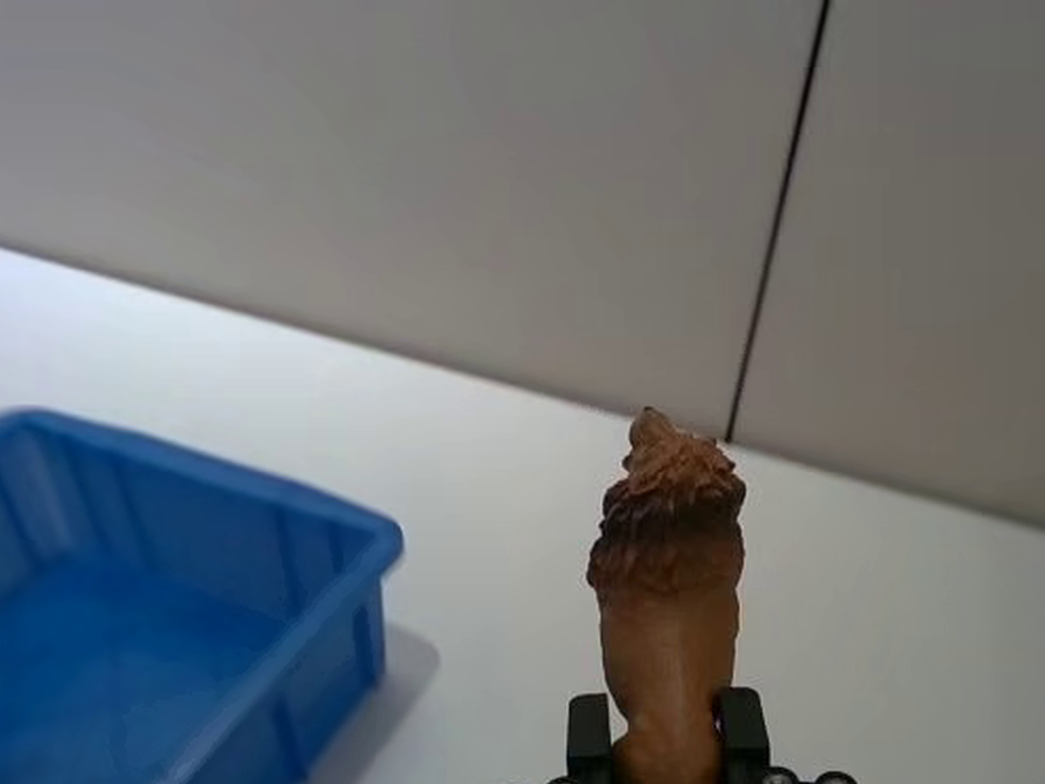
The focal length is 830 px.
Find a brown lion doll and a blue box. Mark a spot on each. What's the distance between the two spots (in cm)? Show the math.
Brown lion doll: pixel (668, 605), depth ≈ 16.4 cm
Blue box: pixel (140, 631), depth ≈ 33.6 cm
Gap in the image plane ≈ 21.2 cm
Depth gap = 33.6 - 16.4 = 17.2 cm
Distance = √(gap in the image plane² + depth gap²) = √(21.2² + 17.2²) = 27.3 cm
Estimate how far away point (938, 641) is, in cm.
39.7
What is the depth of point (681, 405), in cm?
51.3
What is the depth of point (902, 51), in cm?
37.2
